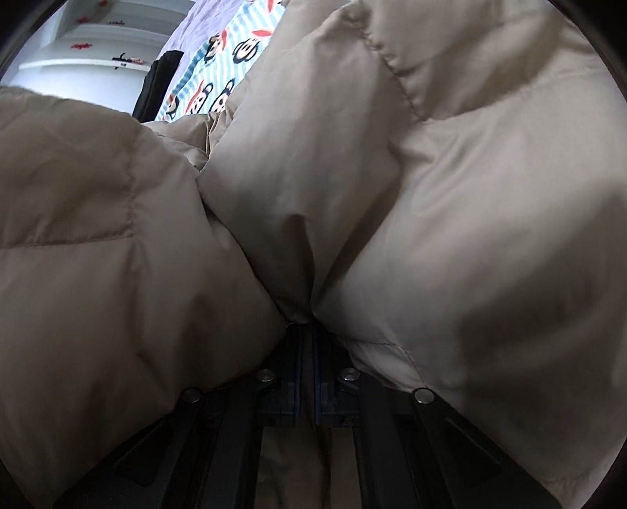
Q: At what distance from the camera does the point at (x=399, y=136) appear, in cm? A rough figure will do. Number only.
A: 8
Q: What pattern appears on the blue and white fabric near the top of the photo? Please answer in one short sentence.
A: It has blue and white stripes with cartoon faces printed over them.
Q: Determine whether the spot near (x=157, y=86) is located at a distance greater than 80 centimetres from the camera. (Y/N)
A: N
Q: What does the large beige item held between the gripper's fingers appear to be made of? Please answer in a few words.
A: Smooth, padded synthetic fabric
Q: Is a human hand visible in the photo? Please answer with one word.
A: No
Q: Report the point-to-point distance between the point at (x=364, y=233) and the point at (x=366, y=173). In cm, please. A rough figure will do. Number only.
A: 2
